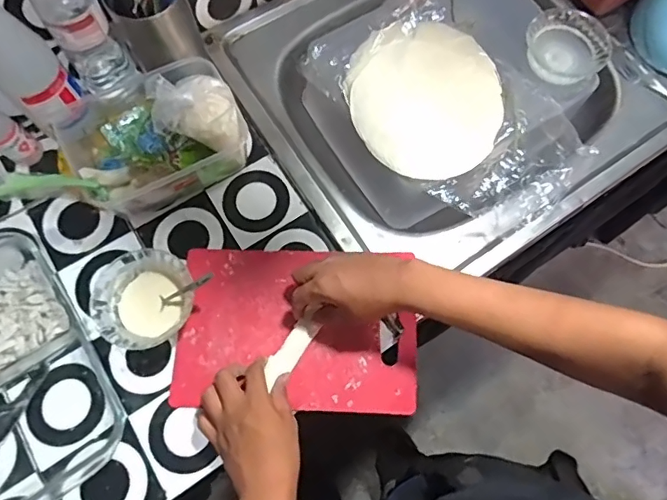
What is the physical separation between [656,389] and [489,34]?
520 millimetres

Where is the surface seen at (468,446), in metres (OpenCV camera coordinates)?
(0.370, 0.531, 1.350)

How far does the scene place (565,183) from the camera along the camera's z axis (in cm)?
55.0

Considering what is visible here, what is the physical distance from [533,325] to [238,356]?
331mm

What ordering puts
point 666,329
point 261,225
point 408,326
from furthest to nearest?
point 261,225 → point 408,326 → point 666,329

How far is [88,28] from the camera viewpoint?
54.3 centimetres

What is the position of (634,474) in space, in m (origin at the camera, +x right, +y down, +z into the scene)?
(0.785, 0.581, 1.280)

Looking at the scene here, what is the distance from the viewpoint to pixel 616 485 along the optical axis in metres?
1.293

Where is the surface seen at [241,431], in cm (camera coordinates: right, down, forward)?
(-8.8, 17.5, 49.6)

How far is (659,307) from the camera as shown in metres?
1.453

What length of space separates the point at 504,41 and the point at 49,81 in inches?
23.41

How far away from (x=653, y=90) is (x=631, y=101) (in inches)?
1.62

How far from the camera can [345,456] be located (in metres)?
1.315

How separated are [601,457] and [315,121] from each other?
1.200 meters

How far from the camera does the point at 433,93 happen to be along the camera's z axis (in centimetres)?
62.4

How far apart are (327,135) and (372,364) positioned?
0.357 meters

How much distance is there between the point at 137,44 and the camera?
58.3cm

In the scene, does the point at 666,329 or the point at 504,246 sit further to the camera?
the point at 504,246

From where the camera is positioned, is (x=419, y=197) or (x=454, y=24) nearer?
(x=419, y=197)

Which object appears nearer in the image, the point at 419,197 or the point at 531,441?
the point at 419,197

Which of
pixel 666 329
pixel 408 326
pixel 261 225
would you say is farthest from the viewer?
pixel 261 225

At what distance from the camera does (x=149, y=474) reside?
0.556 meters

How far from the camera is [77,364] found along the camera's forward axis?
1.925 feet
